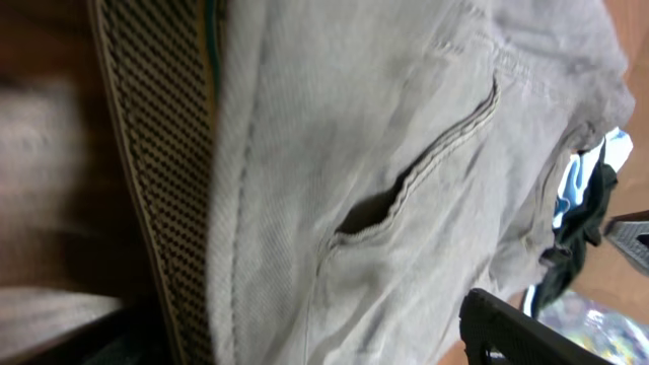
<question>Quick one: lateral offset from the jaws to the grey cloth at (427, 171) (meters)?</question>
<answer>Close to 0.052 meters right.</answer>
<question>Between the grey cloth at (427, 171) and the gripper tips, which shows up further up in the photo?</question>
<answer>In the photo, the grey cloth at (427, 171) appears further up.</answer>
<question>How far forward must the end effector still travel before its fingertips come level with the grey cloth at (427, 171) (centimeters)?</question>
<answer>Approx. 8.1 centimeters.</answer>
